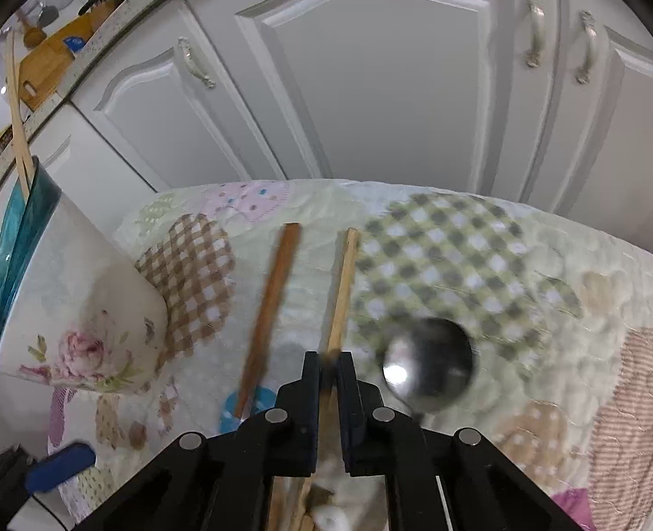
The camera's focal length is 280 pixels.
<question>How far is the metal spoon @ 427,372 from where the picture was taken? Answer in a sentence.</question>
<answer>In this image, the depth of the metal spoon @ 427,372 is roughly 9.7 cm.</answer>
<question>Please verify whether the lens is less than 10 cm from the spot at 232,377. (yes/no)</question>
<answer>No.</answer>
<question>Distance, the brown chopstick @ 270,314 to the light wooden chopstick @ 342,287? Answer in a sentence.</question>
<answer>The distance separating the brown chopstick @ 270,314 and the light wooden chopstick @ 342,287 is roughly 4.1 cm.</answer>
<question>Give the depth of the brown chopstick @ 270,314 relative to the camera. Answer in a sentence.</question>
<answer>The camera depth at the brown chopstick @ 270,314 is 14.6 cm.</answer>
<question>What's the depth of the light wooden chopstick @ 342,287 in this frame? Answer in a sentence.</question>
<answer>The camera depth at the light wooden chopstick @ 342,287 is 14.0 cm.</answer>
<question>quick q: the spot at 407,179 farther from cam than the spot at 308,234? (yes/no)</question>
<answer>Yes.</answer>
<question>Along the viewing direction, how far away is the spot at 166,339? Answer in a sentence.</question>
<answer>Seen from the camera, the spot at 166,339 lies at a depth of 16.1 cm.</answer>
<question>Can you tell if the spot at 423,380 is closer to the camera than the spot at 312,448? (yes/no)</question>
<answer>No.</answer>
